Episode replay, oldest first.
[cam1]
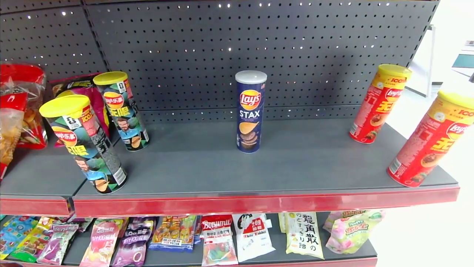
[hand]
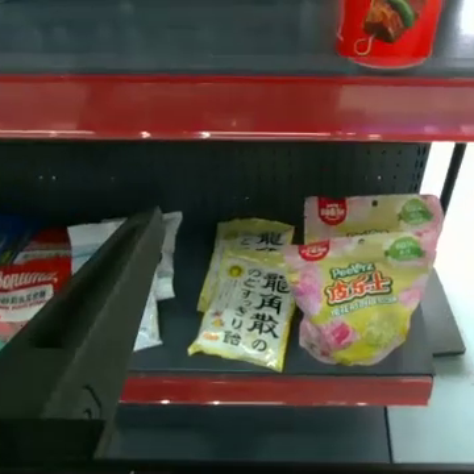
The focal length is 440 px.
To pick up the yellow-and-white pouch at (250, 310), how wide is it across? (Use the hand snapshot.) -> It measures about 11.8cm.
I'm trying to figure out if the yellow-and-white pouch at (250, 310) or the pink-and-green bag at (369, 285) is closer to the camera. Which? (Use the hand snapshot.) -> The closer one is the pink-and-green bag.
